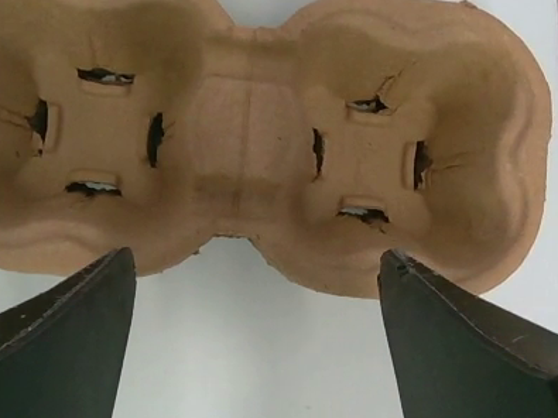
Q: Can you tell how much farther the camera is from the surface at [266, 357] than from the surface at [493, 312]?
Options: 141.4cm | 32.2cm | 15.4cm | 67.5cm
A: 15.4cm
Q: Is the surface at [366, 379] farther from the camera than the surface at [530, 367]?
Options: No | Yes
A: Yes
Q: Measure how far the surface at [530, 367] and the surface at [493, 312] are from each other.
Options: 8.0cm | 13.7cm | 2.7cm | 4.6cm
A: 2.7cm
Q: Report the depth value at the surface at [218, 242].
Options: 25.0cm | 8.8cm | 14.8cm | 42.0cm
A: 25.0cm
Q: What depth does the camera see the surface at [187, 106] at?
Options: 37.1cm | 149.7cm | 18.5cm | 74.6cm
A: 18.5cm
